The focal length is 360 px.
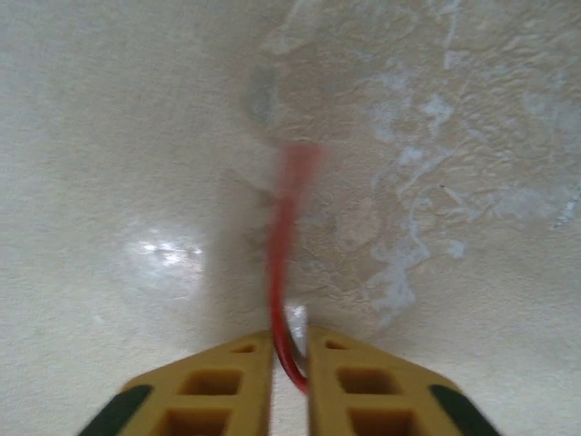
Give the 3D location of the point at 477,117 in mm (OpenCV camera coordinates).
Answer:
(38, -20, 72)

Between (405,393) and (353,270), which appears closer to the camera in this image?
(405,393)

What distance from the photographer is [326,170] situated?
0.08 metres

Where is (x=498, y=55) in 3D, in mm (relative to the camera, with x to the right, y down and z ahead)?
(40, -31, 68)

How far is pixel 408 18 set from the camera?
2.59 inches

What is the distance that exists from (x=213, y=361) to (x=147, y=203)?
0.04 metres

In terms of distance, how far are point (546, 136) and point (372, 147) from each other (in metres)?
0.04

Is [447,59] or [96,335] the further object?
[96,335]

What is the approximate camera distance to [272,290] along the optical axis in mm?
88

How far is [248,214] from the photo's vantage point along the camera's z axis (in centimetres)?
8.1

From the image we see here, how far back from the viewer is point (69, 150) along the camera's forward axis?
0.08 meters

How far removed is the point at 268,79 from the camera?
70 millimetres

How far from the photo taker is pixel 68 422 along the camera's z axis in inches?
4.19

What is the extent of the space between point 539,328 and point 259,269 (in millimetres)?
73

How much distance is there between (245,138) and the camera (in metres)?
0.07

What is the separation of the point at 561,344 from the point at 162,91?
114 mm
